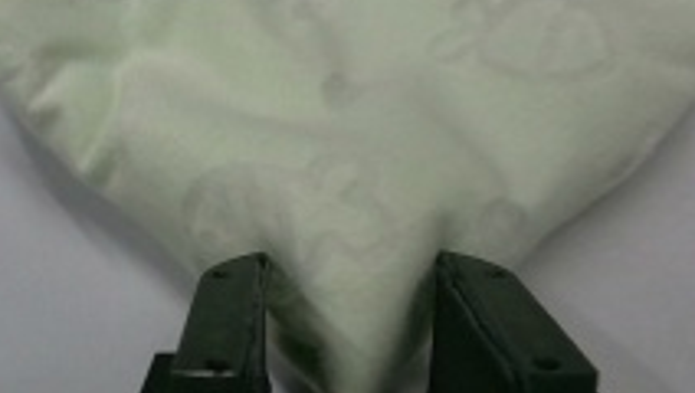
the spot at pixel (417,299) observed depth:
9 centimeters
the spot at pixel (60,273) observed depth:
12 centimeters
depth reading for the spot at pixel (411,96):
11 centimeters
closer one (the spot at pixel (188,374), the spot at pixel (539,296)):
the spot at pixel (188,374)
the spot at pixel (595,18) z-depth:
12 centimeters
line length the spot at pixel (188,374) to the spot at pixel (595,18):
9 centimeters
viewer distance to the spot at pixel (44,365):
11 centimeters
